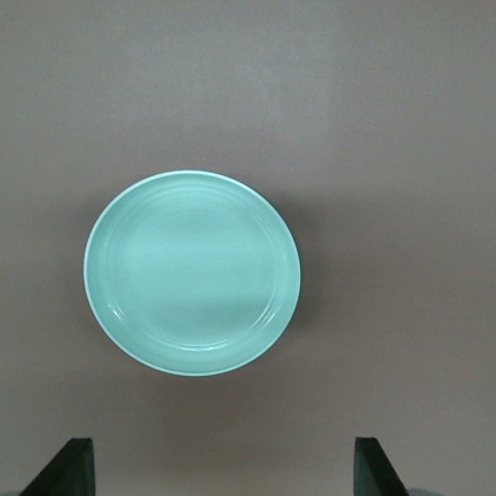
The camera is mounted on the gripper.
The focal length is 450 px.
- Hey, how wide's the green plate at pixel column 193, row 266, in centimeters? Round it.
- That'd be about 20cm.
